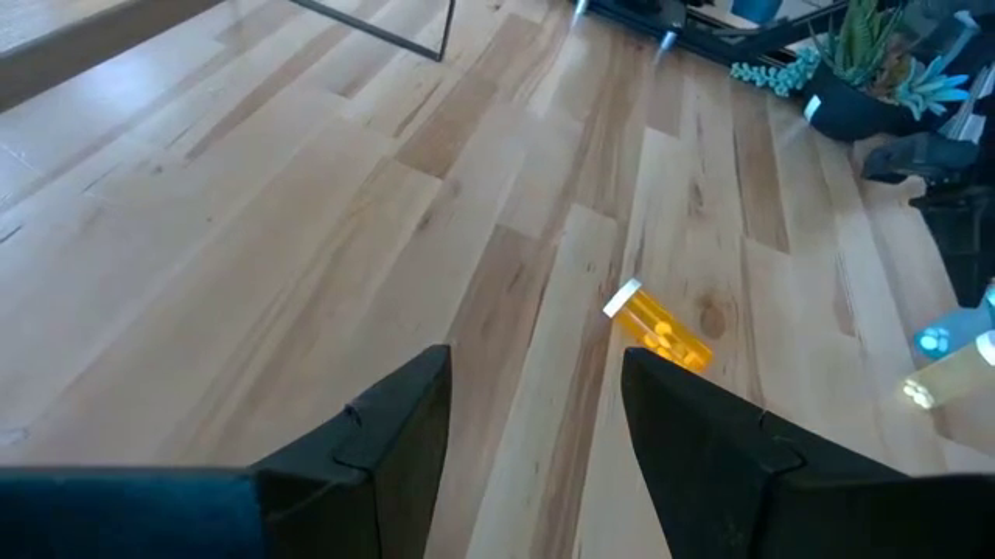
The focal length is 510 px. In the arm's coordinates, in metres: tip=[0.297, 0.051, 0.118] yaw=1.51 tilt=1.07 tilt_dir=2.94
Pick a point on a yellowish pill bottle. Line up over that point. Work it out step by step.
Yellowish pill bottle: at (633, 309)
Where the gripper would land: (444, 533)
Offset right in the image ~ 0.101 m
Offset up in the image ~ 0.125 m
Image right, in the arm's axes = (cos(yaw), sin(yaw)) = (cos(1.51), sin(1.51)) = (0.061, 0.998)
Image up, in the arm's axes = (-sin(yaw), cos(yaw)) = (-0.998, 0.061)
Move = offset right * image right + offset up * image up = 0.101 * (0.061, 0.998) + 0.125 * (-0.998, 0.061) = (-0.119, 0.108) m
Goal = tip + move = (0.297, 0.051) + (-0.119, 0.108) = (0.178, 0.159) m
Distance to move = sqrt((-0.119)**2 + 0.108**2) = 0.161 m
Lined up before moving (within 0.02 m)? 0.161 >= 0.02, so no
